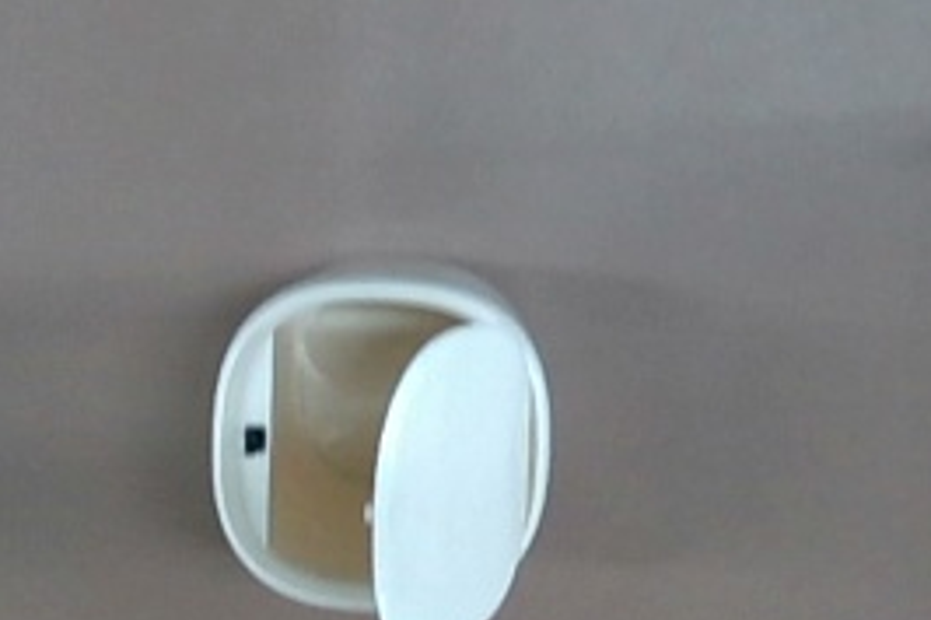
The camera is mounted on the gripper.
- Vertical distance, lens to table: 66cm
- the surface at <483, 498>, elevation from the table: 14cm
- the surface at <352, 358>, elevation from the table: 12cm
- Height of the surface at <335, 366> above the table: 13cm
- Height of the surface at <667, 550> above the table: 0cm
